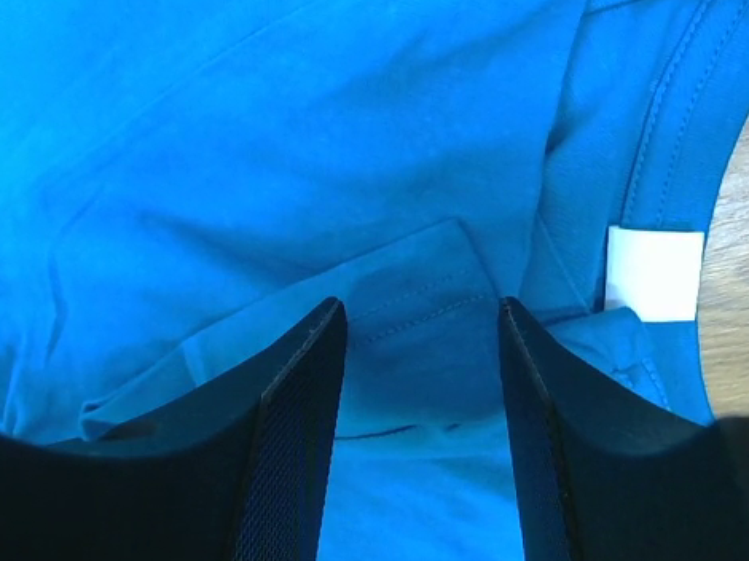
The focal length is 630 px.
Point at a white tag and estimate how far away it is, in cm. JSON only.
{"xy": [654, 266], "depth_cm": 16.2}
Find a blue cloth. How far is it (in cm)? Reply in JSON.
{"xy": [384, 77], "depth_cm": 15.4}
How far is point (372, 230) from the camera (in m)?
0.167
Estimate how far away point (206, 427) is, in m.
0.076
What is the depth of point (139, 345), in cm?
18.1
